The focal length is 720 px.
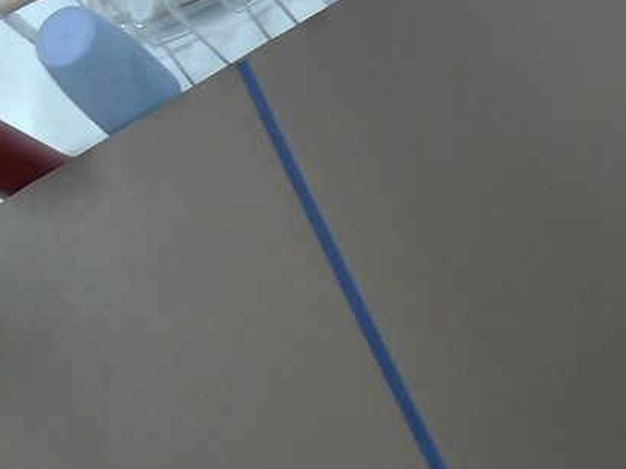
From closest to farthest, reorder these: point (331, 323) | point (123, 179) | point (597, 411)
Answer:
point (597, 411) → point (331, 323) → point (123, 179)

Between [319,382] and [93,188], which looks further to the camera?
[93,188]

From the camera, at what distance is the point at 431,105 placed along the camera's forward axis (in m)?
0.506

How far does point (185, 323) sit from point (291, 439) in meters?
0.117

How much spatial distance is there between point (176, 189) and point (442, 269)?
0.702ft

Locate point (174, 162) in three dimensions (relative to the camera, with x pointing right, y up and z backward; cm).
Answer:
(-10.5, 5.5, -56.2)

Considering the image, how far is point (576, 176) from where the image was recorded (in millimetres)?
460

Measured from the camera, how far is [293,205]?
52.1 cm

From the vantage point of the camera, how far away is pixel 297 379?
48.8 cm

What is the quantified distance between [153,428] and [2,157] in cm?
23.6

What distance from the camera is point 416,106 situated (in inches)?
20.04

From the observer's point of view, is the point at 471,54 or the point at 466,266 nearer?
the point at 466,266

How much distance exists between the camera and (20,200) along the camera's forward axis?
1.958ft

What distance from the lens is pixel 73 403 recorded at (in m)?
0.539

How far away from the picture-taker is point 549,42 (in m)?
0.489

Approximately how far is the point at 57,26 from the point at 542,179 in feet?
1.165

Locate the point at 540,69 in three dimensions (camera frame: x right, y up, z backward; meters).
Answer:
(0.155, 0.112, -0.486)

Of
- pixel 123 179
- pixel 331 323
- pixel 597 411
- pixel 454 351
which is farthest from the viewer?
pixel 123 179

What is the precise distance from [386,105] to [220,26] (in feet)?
0.721

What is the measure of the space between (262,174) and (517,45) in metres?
0.203

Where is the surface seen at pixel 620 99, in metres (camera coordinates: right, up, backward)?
(0.202, 0.089, -0.463)

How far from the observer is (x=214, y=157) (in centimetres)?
55.2
